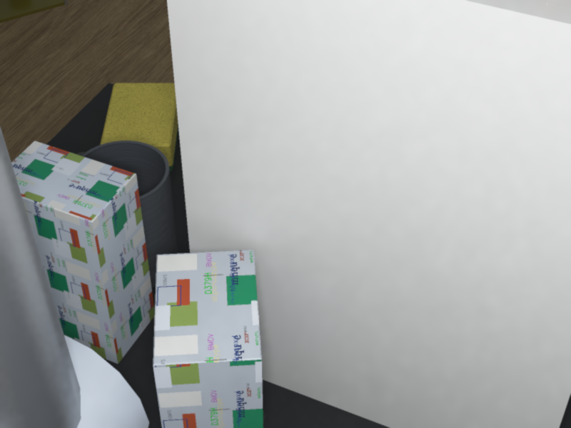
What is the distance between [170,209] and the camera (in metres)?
0.855

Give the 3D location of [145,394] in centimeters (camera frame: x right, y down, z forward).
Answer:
(-11.6, 15.0, 79.6)

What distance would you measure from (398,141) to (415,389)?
9.06 inches

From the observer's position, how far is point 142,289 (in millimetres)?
819

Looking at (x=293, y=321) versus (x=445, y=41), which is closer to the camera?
(x=445, y=41)

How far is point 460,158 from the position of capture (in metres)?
0.571

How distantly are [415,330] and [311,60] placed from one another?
0.728ft

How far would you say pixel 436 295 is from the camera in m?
0.654

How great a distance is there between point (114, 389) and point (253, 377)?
0.301ft

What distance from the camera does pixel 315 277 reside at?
696 mm

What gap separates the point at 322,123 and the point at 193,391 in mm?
200

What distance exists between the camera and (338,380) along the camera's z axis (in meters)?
0.763

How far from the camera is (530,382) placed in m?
0.668

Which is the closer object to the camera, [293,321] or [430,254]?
[430,254]

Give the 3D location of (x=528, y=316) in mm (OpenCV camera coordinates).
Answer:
(159, 67, 629)

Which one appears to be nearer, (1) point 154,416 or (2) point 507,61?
(2) point 507,61

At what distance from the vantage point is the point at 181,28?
60.1 centimetres
